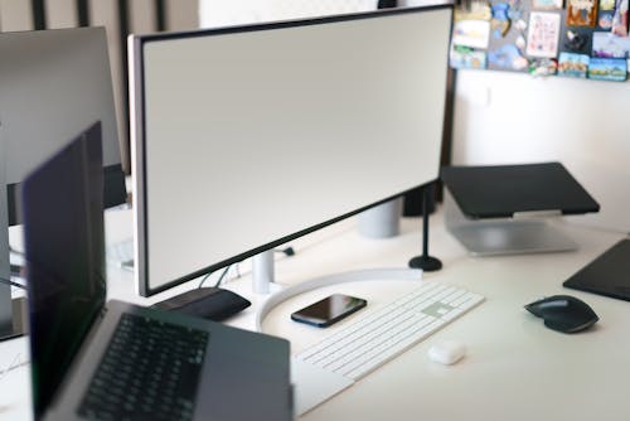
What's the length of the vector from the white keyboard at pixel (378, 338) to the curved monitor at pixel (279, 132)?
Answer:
0.33 metres
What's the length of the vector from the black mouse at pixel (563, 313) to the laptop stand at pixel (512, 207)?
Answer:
0.32 metres
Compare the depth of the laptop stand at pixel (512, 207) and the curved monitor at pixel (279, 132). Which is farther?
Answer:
the laptop stand
